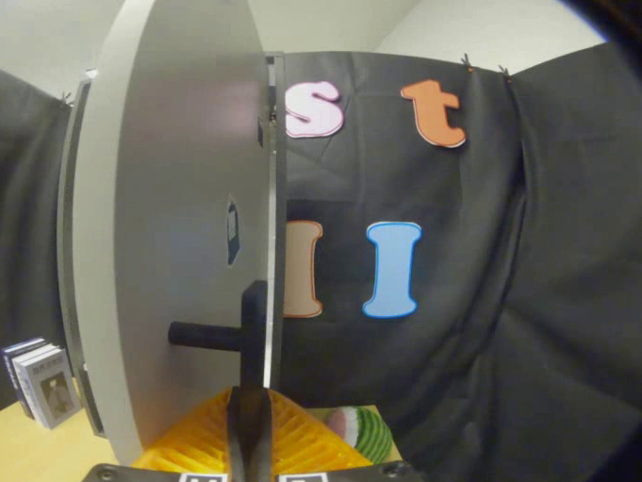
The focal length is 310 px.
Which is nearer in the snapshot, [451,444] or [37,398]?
[37,398]

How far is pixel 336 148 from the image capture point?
2.801 ft

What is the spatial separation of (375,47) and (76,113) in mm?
2250

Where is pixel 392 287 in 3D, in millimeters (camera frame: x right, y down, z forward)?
(206, 144, 852)

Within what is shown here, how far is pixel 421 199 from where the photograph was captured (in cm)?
84.7

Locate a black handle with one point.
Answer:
(254, 330)

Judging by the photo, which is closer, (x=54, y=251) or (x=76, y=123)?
(x=76, y=123)

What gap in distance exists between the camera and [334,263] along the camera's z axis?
0.854 metres

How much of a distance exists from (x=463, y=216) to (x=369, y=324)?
452mm

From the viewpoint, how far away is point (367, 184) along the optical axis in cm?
85.0

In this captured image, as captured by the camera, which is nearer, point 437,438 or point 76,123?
point 76,123

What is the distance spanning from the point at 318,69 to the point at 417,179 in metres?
0.503

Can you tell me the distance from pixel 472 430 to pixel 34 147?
6.705 ft

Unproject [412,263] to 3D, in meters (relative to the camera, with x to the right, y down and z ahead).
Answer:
(0.261, 0.068, 0.849)

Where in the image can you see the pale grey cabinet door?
(171, 226)

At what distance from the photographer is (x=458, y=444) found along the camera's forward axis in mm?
836

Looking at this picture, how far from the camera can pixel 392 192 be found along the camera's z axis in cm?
84.8

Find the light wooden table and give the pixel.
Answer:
[20, 462]

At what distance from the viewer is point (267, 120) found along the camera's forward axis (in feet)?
1.248

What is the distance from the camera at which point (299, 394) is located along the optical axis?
86.4cm
